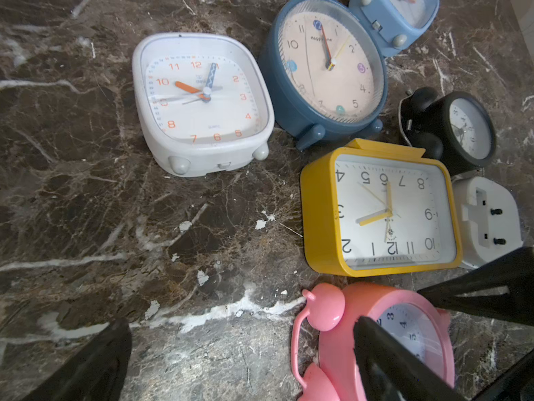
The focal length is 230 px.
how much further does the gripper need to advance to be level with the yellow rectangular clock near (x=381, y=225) Counting only the direction the gripper points, the yellow rectangular clock near (x=381, y=225) is ahead of the jaw tips by 109 mm.
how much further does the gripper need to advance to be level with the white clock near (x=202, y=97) Counting only the direction the gripper points, the white clock near (x=202, y=97) is ahead of the jaw tips by 113 mm.
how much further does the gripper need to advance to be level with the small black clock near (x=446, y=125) Counting only the direction the gripper points, the small black clock near (x=446, y=125) is ahead of the jaw tips by 173 mm.
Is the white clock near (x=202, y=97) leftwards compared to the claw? Yep.
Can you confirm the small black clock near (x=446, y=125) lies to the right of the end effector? Yep.
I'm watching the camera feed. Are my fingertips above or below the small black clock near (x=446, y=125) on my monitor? In the photo, the fingertips are below the small black clock near (x=446, y=125).
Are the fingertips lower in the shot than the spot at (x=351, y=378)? Nope.
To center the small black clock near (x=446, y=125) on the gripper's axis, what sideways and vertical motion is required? To center the small black clock near (x=446, y=125) on the tool axis, the gripper moves 206 mm right and 50 mm up.
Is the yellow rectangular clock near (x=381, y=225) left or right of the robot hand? To line up with the yellow rectangular clock near (x=381, y=225), the gripper must shift right.
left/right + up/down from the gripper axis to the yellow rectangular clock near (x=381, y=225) Aligning the claw with the yellow rectangular clock near (x=381, y=225) in the tool frame takes 124 mm right and 20 mm down.
